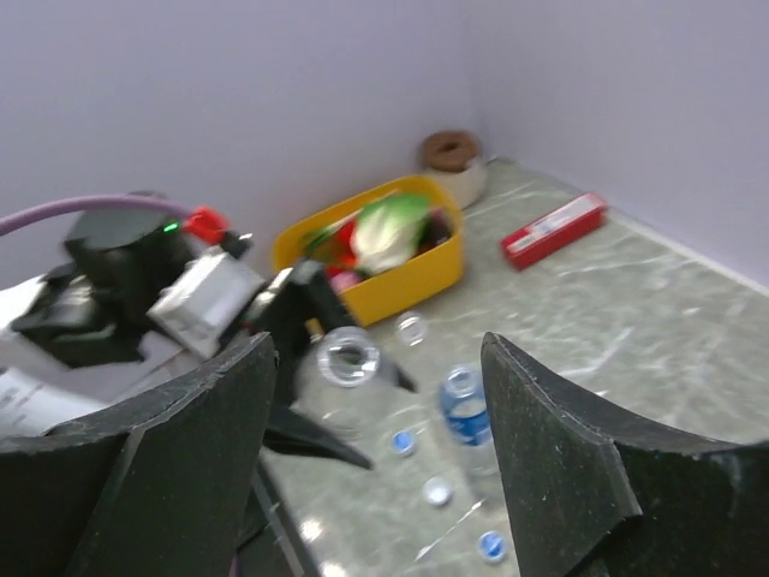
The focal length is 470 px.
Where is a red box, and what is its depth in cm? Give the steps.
Position in the image: (565, 225)
Endpoints: (506, 257), (605, 202)
Apparent size = √((605 - 506)² + (257 - 202)²) = 113 px
Actual size ≈ 19.5 cm
Distance from the camera = focal length · actual size / apparent size = 470 · 19.5 / 113 = 81.1 cm
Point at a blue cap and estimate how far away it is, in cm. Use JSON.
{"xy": [493, 547], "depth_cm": 53.9}
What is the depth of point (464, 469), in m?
0.615
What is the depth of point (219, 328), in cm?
24.7
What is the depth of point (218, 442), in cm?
10.0
